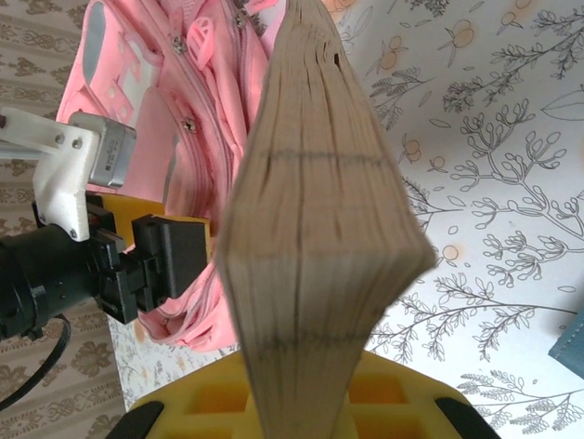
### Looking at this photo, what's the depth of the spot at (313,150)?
6.1cm

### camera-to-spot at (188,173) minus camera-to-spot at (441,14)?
9.1cm

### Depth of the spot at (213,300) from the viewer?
29.6cm

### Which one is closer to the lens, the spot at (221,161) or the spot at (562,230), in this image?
the spot at (562,230)

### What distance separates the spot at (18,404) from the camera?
62.1cm

